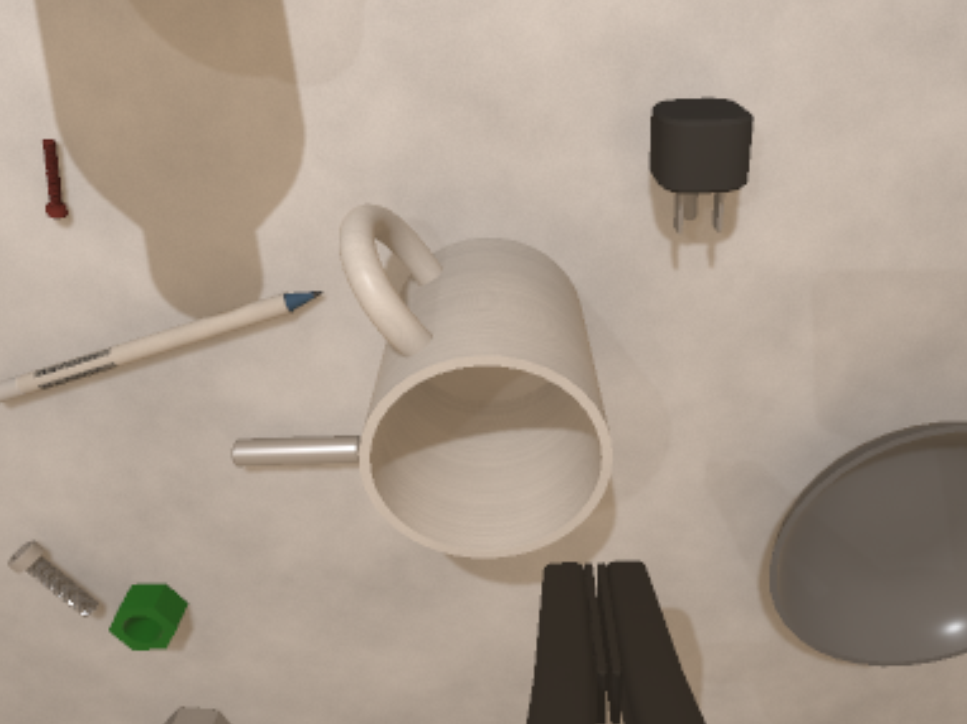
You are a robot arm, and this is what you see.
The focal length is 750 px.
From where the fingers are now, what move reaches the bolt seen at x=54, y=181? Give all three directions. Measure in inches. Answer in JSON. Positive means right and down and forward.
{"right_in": -6, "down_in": -1, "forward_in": 6}
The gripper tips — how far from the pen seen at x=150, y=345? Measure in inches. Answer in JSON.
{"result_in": 8}
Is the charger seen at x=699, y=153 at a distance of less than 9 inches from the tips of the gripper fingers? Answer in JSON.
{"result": true}
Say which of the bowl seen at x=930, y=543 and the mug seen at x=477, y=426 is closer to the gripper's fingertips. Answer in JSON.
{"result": "mug"}
